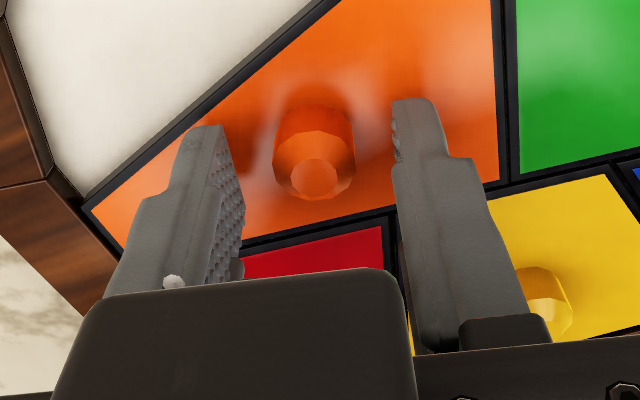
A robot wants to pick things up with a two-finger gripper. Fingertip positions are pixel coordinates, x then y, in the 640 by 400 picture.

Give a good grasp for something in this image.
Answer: [[230, 144], [397, 148]]

